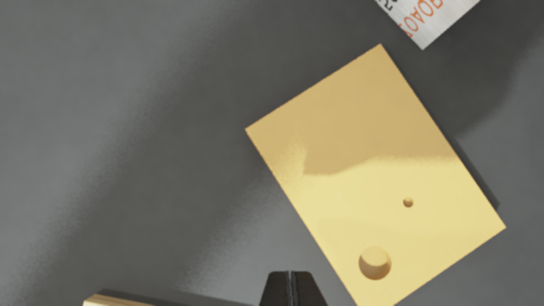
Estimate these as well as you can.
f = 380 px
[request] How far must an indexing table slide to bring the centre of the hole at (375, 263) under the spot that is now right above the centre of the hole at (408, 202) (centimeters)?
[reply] 3.7cm.
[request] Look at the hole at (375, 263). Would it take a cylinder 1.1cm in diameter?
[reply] Yes.
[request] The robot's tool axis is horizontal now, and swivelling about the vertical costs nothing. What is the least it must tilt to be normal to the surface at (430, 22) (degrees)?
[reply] 0°.
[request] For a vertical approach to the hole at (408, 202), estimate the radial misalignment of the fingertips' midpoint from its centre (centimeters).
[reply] 7.3cm.
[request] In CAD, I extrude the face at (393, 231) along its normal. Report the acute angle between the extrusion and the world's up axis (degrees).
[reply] 0°.
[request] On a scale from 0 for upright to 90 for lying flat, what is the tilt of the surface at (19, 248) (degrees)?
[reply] 90°.
